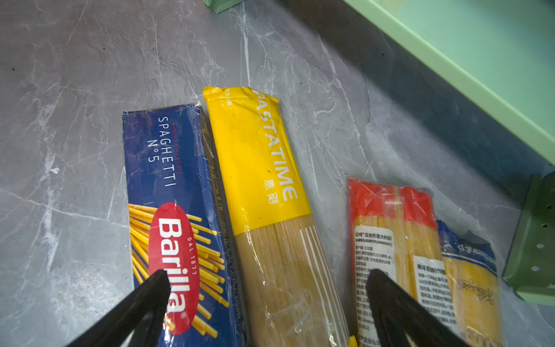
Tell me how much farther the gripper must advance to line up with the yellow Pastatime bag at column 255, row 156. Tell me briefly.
11.3 centimetres more.
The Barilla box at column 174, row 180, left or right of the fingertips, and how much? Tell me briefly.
Best guess: 7.9 centimetres left.
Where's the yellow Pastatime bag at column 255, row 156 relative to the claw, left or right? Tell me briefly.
Left.
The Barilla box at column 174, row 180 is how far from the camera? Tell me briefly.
16.5 centimetres or so.
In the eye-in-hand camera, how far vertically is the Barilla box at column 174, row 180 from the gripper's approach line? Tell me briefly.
0.5 centimetres up.
